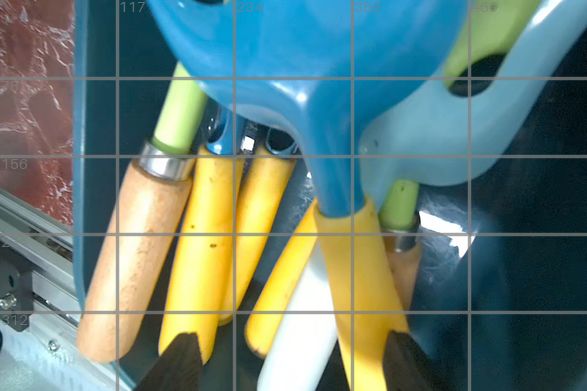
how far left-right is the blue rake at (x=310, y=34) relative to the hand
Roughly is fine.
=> 4 mm right
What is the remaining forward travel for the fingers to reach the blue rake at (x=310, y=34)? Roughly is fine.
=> 12 mm
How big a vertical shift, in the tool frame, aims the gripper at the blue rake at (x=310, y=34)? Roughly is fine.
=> 78 mm up
